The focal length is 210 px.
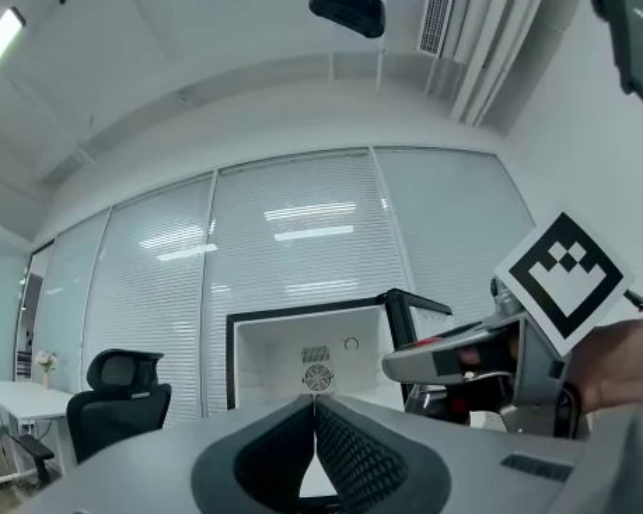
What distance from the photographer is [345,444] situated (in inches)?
2.72

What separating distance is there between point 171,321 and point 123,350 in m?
0.47

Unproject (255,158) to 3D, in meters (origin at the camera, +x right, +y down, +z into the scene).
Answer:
(-0.443, -0.686, 1.381)

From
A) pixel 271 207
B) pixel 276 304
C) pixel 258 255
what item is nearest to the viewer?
pixel 276 304

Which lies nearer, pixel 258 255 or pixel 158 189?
pixel 258 255

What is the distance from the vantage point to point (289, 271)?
105.0cm

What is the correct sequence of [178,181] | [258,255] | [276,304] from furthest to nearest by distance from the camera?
[178,181]
[258,255]
[276,304]

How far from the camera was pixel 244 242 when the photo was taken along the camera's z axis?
113.4 cm

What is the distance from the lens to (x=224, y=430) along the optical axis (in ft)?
0.19

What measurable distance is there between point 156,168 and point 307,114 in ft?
4.42

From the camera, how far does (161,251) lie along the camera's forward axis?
1159mm

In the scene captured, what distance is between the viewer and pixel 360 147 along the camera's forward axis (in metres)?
1.38

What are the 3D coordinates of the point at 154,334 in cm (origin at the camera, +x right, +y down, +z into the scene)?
(-93.8, 40.7, 93.7)

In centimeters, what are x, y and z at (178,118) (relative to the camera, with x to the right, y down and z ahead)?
(-147.1, -152.7, 181.3)

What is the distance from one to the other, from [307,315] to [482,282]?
102.8cm

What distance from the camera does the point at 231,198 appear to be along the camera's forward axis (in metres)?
1.28

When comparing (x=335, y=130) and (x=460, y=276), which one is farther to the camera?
(x=335, y=130)

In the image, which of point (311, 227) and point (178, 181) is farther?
point (178, 181)

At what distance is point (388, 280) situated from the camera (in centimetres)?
100.4

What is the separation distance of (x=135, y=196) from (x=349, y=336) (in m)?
1.95

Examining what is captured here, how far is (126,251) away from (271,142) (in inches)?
51.68

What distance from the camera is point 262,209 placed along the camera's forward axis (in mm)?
1225

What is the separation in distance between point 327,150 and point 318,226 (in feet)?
1.98
